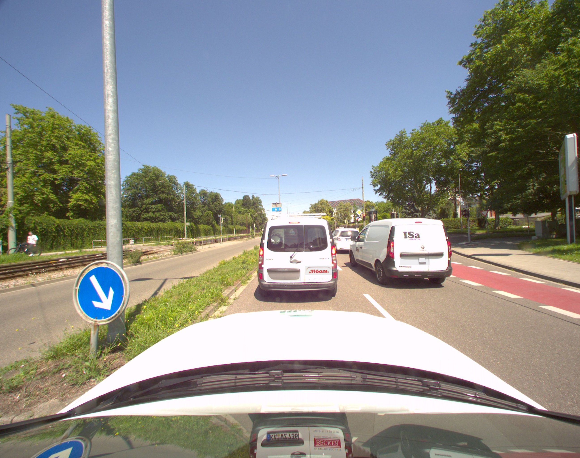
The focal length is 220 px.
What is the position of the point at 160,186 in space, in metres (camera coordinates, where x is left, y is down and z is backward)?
(25.47, -7.72, -41.39)

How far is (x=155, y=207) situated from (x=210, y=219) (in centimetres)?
1623

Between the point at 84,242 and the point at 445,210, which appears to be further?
the point at 445,210

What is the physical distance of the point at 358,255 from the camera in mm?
7816

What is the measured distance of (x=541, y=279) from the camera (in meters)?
6.22

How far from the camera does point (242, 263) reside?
28.0ft

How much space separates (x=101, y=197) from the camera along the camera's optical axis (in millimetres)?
24012

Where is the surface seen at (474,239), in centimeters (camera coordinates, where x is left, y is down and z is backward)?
(-1810, 114, -2174)

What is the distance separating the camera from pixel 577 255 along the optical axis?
27.6ft

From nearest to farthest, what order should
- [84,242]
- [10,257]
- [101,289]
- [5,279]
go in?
[101,289] < [5,279] < [10,257] < [84,242]

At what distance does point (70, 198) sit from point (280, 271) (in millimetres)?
31669

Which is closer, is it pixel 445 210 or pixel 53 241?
pixel 53 241

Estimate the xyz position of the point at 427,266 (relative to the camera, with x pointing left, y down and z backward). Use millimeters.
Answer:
(-3297, 941, -5357)

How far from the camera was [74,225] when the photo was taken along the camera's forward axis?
69.5ft

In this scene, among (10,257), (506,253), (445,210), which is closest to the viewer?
(506,253)

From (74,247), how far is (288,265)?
27.2 m

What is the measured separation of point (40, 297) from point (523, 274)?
45.2 ft

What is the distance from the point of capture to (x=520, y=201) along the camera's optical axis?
15348 millimetres

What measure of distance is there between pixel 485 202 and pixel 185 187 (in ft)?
154

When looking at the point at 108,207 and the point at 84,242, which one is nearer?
the point at 84,242

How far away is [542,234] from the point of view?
16.9 metres

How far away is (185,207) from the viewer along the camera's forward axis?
43.1m

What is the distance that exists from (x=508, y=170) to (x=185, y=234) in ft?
153
